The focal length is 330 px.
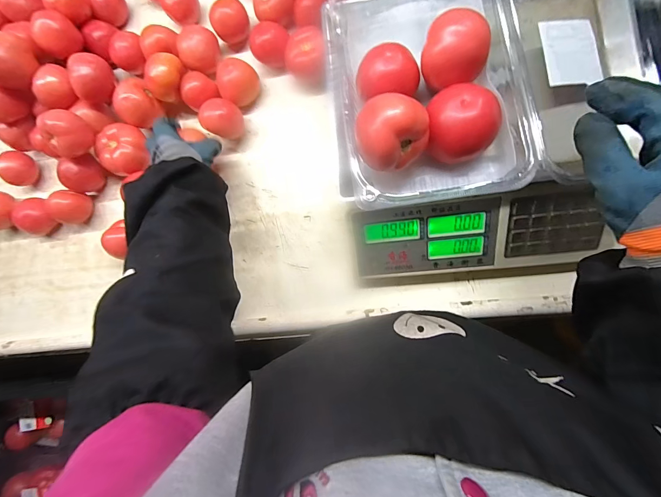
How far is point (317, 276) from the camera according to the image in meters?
0.525

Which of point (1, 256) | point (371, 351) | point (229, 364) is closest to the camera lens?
point (371, 351)

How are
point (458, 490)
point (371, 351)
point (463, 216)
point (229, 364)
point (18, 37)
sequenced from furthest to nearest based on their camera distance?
point (18, 37) > point (463, 216) > point (229, 364) > point (371, 351) > point (458, 490)

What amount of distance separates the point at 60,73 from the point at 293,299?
49.5cm

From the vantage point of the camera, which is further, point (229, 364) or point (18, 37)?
point (18, 37)

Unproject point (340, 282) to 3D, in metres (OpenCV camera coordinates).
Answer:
(0.016, 0.055, 0.520)

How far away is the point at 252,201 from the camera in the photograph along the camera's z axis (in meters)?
0.546

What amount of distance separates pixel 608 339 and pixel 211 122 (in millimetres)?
539

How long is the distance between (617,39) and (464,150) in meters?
0.230

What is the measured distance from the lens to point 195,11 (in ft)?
1.799

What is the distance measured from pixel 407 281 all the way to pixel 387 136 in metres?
0.263

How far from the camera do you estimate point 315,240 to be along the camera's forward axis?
1.730 ft

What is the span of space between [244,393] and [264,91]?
48.8 centimetres

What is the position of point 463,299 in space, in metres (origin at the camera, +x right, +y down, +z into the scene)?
(0.195, 0.074, 0.480)

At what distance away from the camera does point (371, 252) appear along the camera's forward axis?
454 mm

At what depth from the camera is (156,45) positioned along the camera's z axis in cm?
51.2

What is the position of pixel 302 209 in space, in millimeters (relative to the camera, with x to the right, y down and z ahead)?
(-46, -63, 531)

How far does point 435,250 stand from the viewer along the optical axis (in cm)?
45.1

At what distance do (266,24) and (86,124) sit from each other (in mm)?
321

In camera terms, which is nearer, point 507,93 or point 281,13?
point 507,93

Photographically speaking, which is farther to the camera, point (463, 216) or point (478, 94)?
point (463, 216)

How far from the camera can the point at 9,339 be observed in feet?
1.915

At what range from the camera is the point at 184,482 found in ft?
0.507
